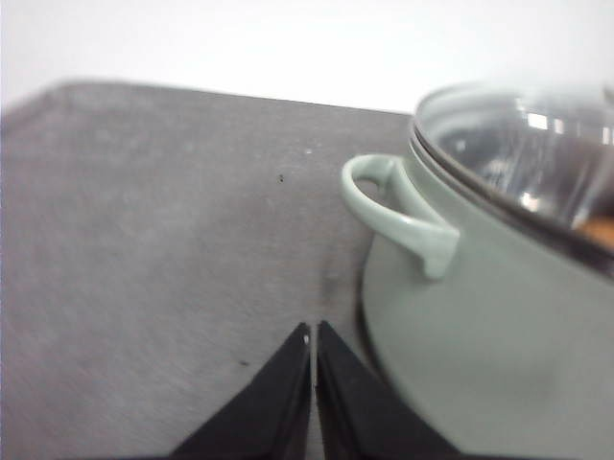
1. Estimate the distance between the camera and the steamer @ [489, 327]. I need it in centimeters. Reply in plain English.
Around 17.4 cm.
2. Estimate the distance between the camera and the spot at [555, 424]. I need it in centimeters. Reply in plain English.
Around 16.5 cm.
3. Estimate the distance between the camera and the spot at [352, 82]. I need it in centimeters. Reply in plain English.
Around 70.4 cm.
4. Estimate the distance between the camera and the spot at [95, 348]. I need it in centimeters. Reply in plain English.
Around 25.8 cm.
5. Estimate the distance between the camera and the spot at [281, 254]. I need it in centimeters. Reply in plain English.
Around 35.8 cm.
6. Estimate the distance between the camera and the spot at [104, 278]. I need it in centimeters. Reply in plain English.
Around 30.8 cm.
7. Which of the spot at [200, 394] and the spot at [327, 47] is at the greater distance from the camera? Reply in plain English.
Looks like the spot at [327, 47].
8. Estimate the true distance between the spot at [200, 394] and the steamer @ [489, 327]. I need it in centimeters. Reply in plain English.
Around 15.8 cm, point to point.
